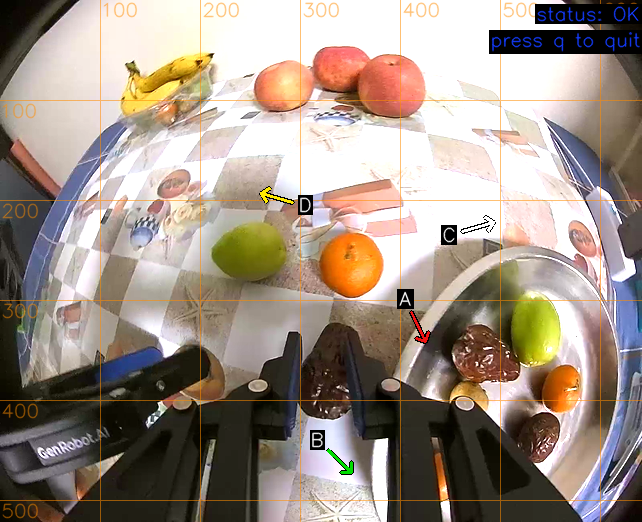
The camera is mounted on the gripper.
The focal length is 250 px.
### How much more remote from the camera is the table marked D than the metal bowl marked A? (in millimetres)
84

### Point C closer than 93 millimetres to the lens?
no

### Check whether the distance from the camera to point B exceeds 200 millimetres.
no

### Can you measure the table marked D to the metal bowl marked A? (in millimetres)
170

